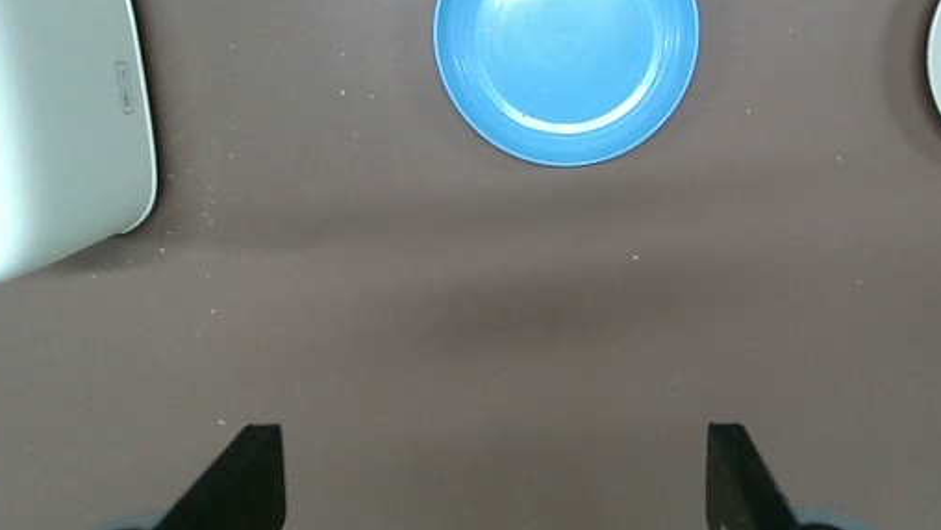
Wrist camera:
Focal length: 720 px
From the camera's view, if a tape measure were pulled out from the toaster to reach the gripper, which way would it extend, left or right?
Right.
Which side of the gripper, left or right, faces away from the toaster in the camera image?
Right.
